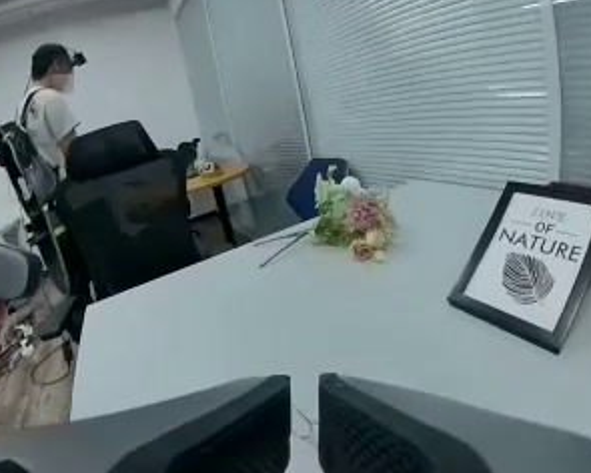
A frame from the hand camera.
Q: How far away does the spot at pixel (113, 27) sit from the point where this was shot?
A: 2736 mm
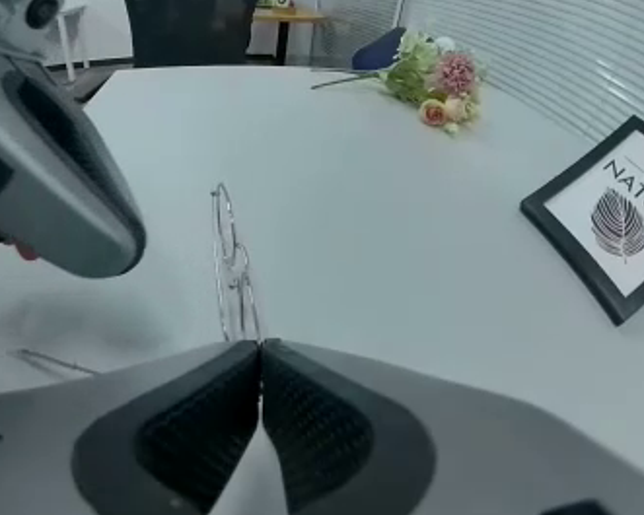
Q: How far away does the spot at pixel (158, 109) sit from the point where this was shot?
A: 307 mm
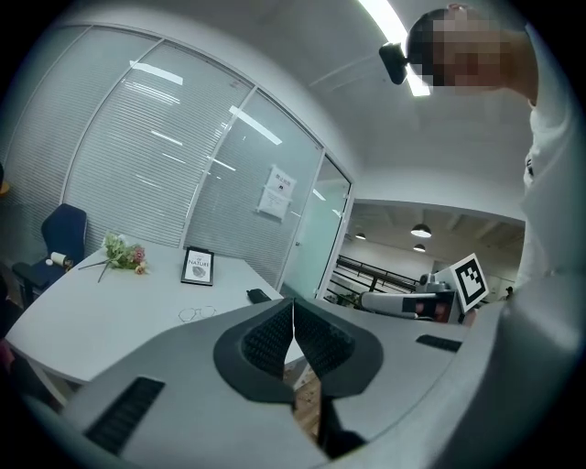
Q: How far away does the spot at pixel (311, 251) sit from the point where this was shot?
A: 2100 mm
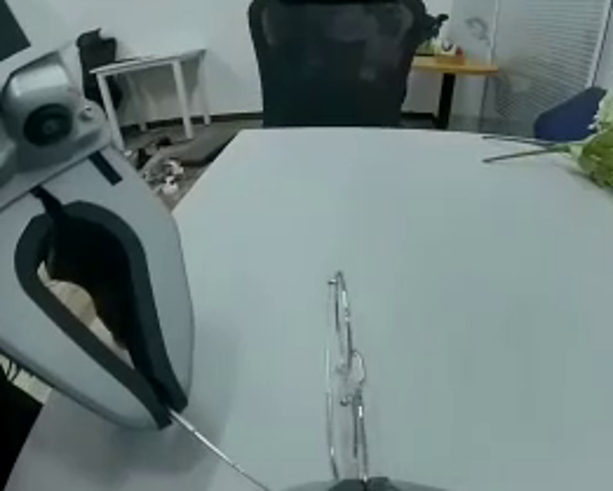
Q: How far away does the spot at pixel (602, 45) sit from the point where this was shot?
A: 949 mm
